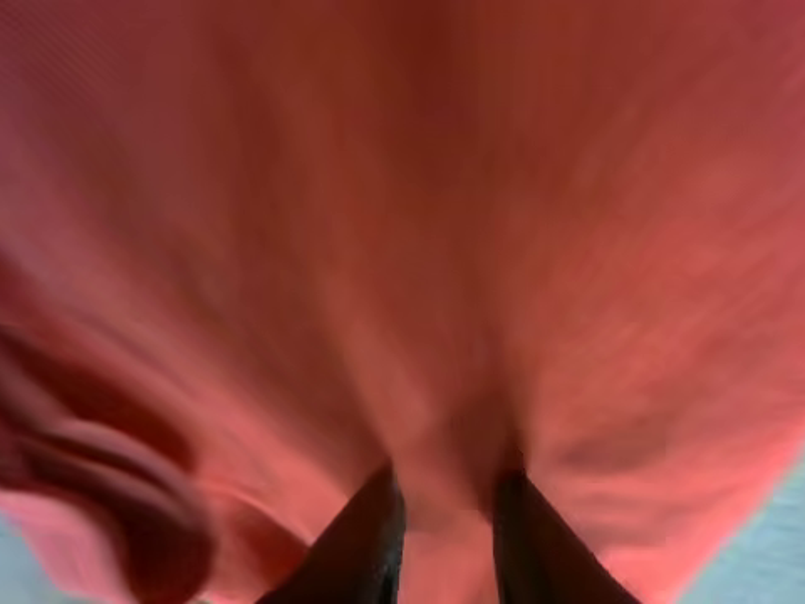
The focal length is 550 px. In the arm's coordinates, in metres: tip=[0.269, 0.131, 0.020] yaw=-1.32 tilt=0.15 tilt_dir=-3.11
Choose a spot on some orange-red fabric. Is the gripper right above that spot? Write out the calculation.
Orange-red fabric: pixel (337, 235)
Going straight down, the gripper lands at: (451, 383)
Gap right in the picture ≈ -0.022 m
Gap up in the picture ≈ 0.035 m
Picture right, in the arm's axes = (cos(yaw), sin(yaw)) = (cos(-1.32), sin(-1.32)) = (0.248, -0.969)
Picture up, in the arm's axes = (-sin(yaw), cos(yaw)) = (0.969, 0.248)
Move = gap right × picture right + gap up × picture up = -0.022 × (0.248, -0.969) + 0.035 × (0.969, 0.248) = (0.028, 0.030) m
Goal = tip + move = (0.269, 0.131) + (0.028, 0.030) = (0.297, 0.161) m
Length of the move = √(0.028² + 0.030²) = 0.041 m
Lined up (within 0.02 m)? 0.041 ≥ 0.02, so no
